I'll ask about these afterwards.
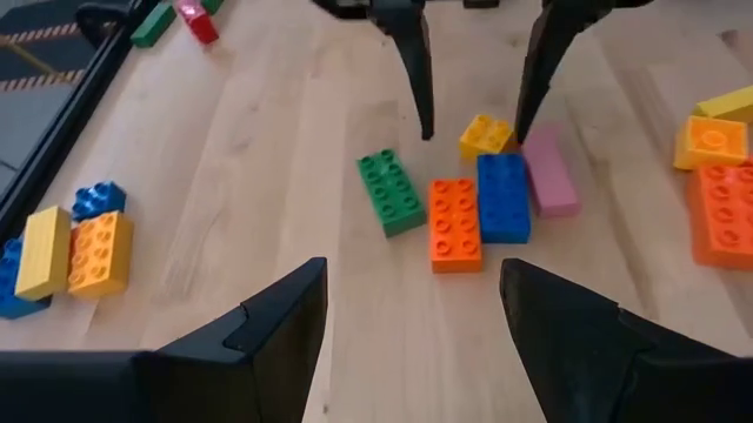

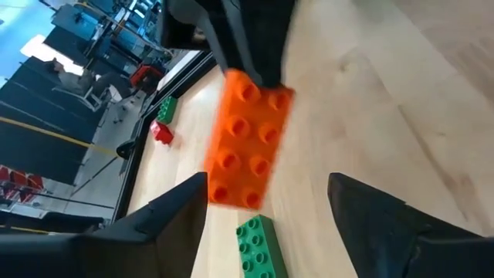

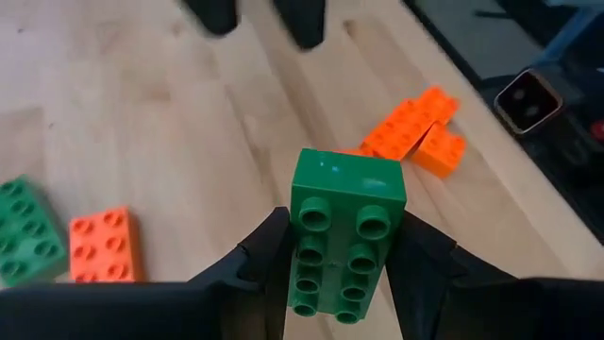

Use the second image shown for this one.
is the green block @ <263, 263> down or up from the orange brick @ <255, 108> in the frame down
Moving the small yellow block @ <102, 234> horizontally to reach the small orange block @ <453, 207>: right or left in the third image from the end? right
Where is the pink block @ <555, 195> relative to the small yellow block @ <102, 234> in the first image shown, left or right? right
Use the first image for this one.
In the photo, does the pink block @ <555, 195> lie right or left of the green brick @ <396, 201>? right
